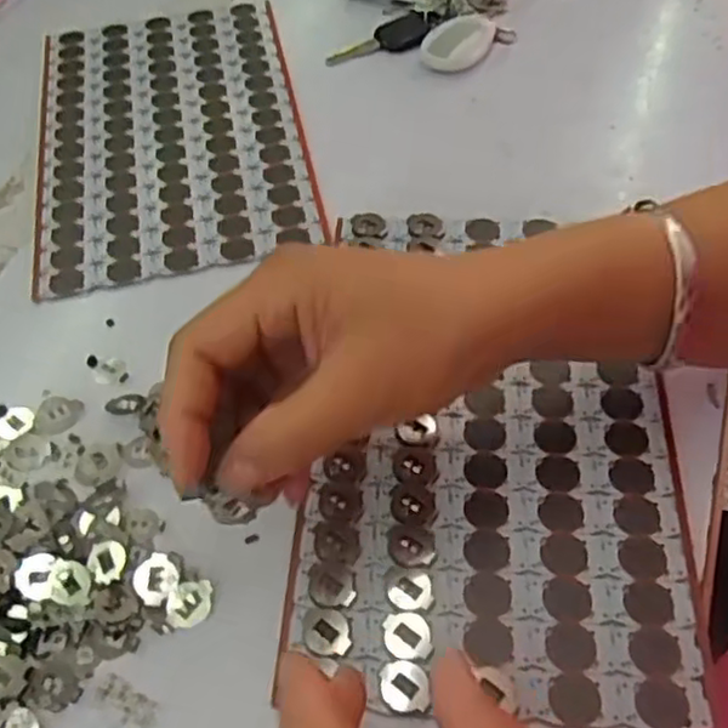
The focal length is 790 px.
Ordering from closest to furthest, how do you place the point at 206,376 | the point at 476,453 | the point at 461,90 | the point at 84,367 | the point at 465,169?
the point at 206,376
the point at 476,453
the point at 84,367
the point at 465,169
the point at 461,90

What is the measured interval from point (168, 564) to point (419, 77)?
0.343 metres

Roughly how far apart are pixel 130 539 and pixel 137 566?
1.3 cm

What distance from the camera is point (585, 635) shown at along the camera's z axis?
0.954 ft

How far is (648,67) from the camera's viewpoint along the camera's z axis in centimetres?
50.1

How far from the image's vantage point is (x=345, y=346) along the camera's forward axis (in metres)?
0.261

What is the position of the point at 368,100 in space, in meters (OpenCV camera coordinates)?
(0.003, -0.163, 0.491)

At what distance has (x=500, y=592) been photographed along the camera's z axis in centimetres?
30.2

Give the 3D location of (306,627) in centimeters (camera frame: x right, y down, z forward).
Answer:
(-2.2, 9.9, 29.5)

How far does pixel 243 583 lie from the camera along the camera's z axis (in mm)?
312

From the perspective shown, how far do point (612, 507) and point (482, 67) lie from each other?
0.305 metres

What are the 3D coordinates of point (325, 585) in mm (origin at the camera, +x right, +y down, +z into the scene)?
(-15, 86, 305)

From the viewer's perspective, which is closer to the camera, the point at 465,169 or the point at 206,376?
the point at 206,376

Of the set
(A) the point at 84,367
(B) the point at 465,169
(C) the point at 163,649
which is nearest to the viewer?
(C) the point at 163,649

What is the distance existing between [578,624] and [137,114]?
1.291ft

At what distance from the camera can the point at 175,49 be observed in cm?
53.7

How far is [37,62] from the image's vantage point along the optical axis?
54.3 cm

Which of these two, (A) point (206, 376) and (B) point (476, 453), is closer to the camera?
(A) point (206, 376)

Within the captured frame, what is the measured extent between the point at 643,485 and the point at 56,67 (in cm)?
45.8

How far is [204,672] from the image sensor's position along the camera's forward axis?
292 millimetres

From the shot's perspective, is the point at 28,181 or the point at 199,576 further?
the point at 28,181

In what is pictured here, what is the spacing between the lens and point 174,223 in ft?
1.435

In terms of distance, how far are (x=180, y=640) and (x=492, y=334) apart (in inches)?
6.48
